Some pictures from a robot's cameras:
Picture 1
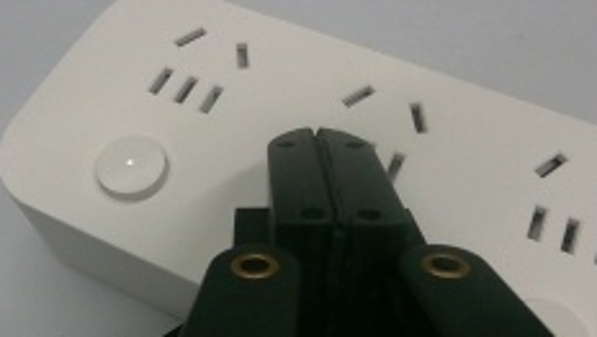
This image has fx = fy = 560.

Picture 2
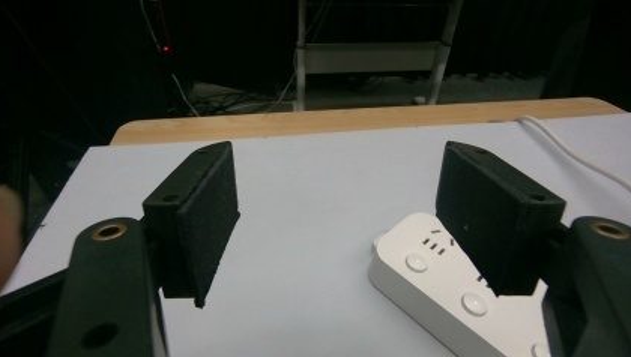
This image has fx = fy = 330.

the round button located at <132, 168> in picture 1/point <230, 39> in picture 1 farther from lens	Point <230, 39> in picture 1
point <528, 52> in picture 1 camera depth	0.176 m
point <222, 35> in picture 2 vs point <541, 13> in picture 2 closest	Point <222, 35> in picture 2
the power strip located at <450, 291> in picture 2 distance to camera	0.210 m
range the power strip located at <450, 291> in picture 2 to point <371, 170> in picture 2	0.177 m
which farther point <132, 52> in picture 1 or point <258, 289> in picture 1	Point <132, 52> in picture 1
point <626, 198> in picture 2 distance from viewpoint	0.340 m
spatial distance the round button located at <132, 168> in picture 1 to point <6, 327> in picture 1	0.054 m
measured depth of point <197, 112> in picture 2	1.996 m
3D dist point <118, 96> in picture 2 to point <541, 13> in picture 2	2.903 m
